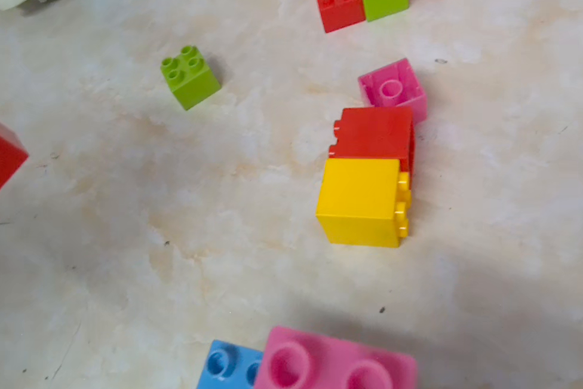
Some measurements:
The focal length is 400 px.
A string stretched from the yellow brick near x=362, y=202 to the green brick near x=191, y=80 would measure 6.7 inches.
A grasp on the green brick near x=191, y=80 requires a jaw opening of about 1.2 inches.
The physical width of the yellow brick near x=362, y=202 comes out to 1.7 inches.
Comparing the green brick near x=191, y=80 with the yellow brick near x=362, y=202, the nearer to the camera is the yellow brick.
